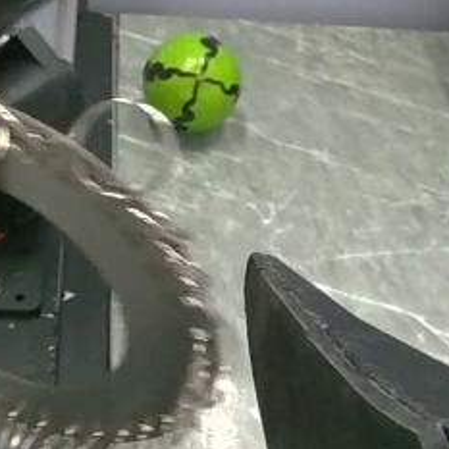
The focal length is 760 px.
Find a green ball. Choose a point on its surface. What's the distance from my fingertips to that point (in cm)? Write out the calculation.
Where the fingertips would meet: pixel (87, 271), depth ≈ 14.9 cm
Green ball: pixel (191, 76), depth ≈ 59.8 cm
Forward = object depth - fingertip depth = 59.8 - 14.9 = 44.9 cm
Right of the fingertips ≈ 6.6 cm
Down from the fingertips ≈ -9.8 cm
Total distance = √(forward² + right² + down²) = √(44.9² + 6.6² + (-9.8)²) = 46.4 cm
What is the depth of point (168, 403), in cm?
19.9
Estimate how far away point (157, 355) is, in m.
0.192
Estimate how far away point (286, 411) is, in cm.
11.3
